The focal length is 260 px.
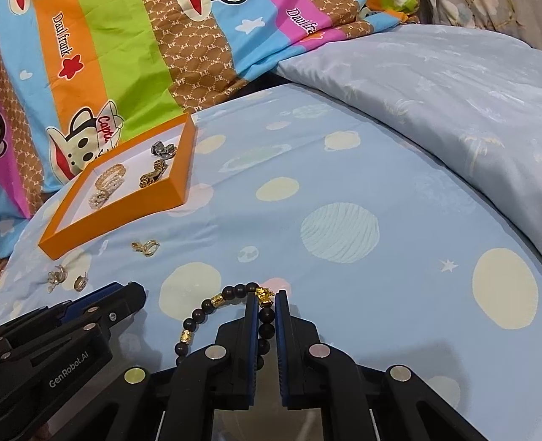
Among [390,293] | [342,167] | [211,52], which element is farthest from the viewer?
[211,52]

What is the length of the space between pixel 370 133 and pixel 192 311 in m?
0.22

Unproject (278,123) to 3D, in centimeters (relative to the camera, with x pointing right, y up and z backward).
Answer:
(0.9, 11.8, -30.4)

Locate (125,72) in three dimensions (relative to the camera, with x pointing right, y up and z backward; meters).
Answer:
(-0.311, 0.329, -0.437)

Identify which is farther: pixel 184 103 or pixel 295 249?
pixel 184 103

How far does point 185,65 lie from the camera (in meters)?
0.47

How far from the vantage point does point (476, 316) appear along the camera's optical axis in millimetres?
97

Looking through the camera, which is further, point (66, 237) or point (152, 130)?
point (152, 130)

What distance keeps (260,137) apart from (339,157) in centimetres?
10.8

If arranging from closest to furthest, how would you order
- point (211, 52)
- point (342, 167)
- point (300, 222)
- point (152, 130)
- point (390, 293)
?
point (390, 293) < point (300, 222) < point (342, 167) < point (152, 130) < point (211, 52)

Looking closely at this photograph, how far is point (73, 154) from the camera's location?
0.45m

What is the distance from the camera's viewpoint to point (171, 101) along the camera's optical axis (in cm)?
46.3

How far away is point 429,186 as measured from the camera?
0.552 ft

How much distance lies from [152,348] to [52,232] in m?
0.25

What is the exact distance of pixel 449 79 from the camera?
23.7 centimetres

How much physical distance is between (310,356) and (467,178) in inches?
6.96

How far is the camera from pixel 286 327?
8.6cm

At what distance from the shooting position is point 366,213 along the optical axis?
0.17 metres

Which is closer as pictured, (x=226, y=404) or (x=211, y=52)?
(x=226, y=404)

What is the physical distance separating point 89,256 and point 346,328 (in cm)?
25.0

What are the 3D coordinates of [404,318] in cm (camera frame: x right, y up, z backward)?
(6.7, -4.8, -11.2)

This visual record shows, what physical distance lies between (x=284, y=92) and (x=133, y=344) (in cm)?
41.3

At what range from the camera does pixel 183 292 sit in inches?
6.35
